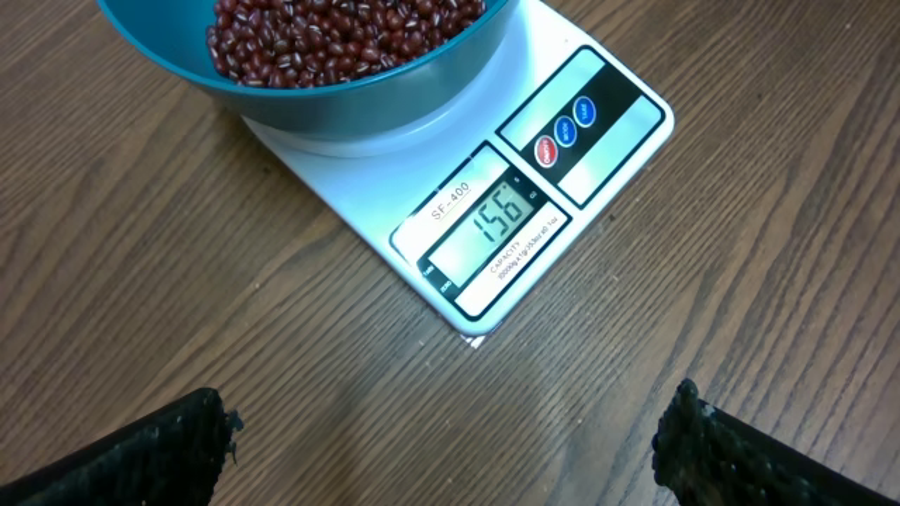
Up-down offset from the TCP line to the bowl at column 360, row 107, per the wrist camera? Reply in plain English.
Nudge it 1.9 inches up.
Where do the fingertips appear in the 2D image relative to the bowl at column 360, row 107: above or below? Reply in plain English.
In the 2D image, the fingertips are below the bowl at column 360, row 107.
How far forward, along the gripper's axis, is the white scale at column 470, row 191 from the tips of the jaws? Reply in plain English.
It's 5.3 inches.
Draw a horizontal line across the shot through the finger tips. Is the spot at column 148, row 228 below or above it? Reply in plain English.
The spot at column 148, row 228 appears above the finger tips in the shot.
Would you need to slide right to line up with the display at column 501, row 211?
Yep
